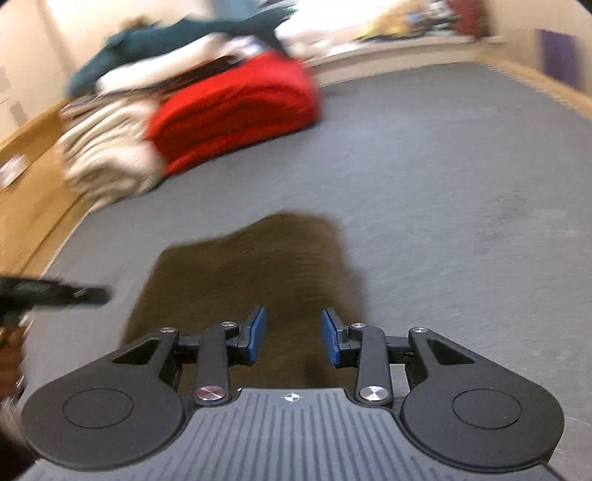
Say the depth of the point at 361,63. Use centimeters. about 99.1 cm
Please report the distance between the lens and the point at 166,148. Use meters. about 0.800 m
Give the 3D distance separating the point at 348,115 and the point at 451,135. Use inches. about 12.9 in
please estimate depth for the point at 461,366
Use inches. about 2.5 in
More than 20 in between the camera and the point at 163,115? yes
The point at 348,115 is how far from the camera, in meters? about 0.722 m
